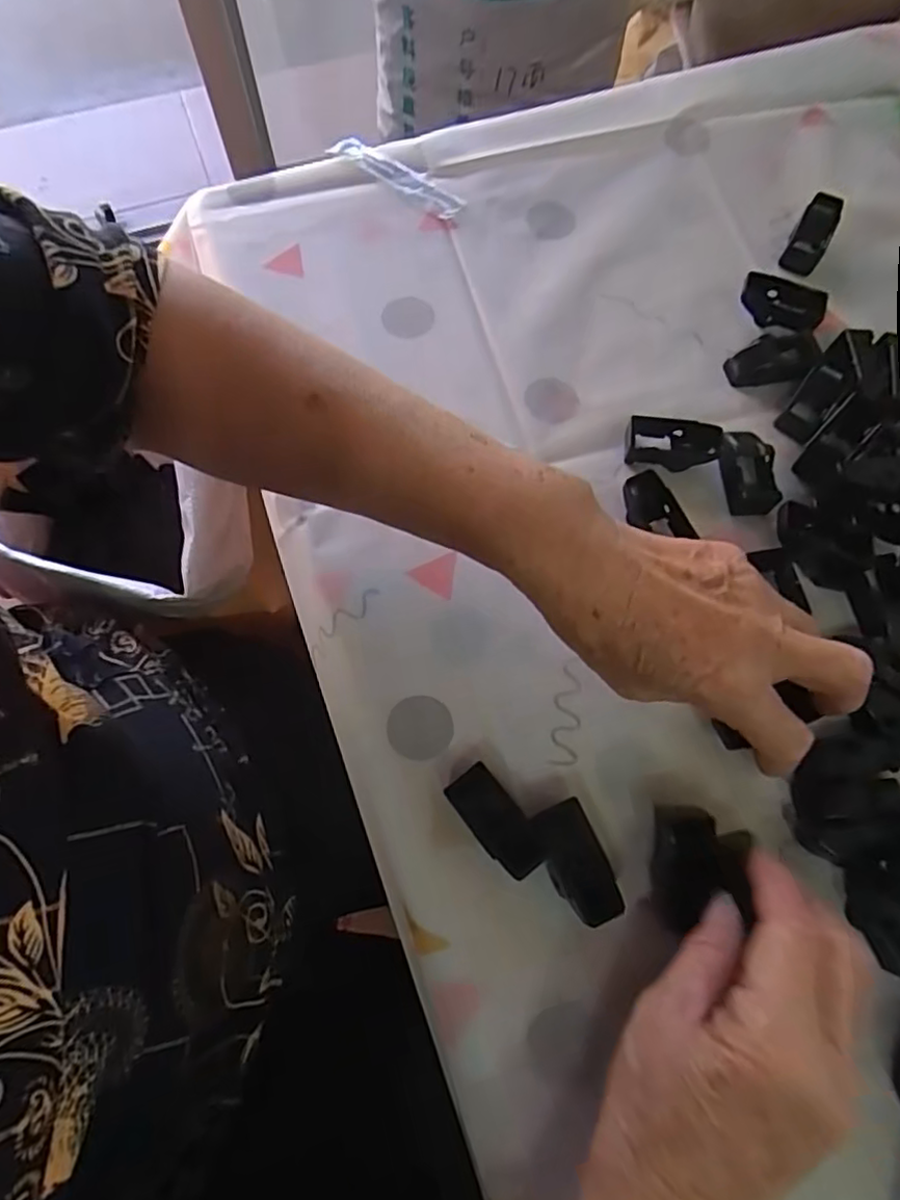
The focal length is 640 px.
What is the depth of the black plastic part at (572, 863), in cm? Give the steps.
Opposite edges: (547, 807), (605, 924)
Real size ~ 5.8 cm
Size in the image = sqrt((605 - 547)**2 + (924 - 807)**2) = 131 px
Distance = focal length * real size / size in the image = 640 * 5.8 / 131 = 28.3 cm
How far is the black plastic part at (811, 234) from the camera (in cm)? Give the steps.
Opposite edges: (832, 194), (792, 274)
Real size ~ 5.7 cm
Size in the image = sqrt((832 - 792)**2 + (274 - 194)**2) = 89 px
Distance = focal length * real size / size in the image = 640 * 5.7 / 89 = 41.0 cm
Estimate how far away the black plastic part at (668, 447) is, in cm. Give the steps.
Opposite edges: (626, 440), (720, 450)
Real size ~ 5.3 cm
Size in the image = sqrt((720 - 626)**2 + (450 - 440)**2) = 95 px
Distance = focal length * real size / size in the image = 640 * 5.3 / 95 = 35.7 cm
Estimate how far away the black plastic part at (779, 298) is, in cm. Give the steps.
Opposite edges: (741, 293), (825, 317)
Real size ~ 5.3 cm
Size in the image = sqrt((825 - 741)**2 + (317 - 293)**2) = 87 px
Distance = focal length * real size / size in the image = 640 * 5.3 / 87 = 39.0 cm
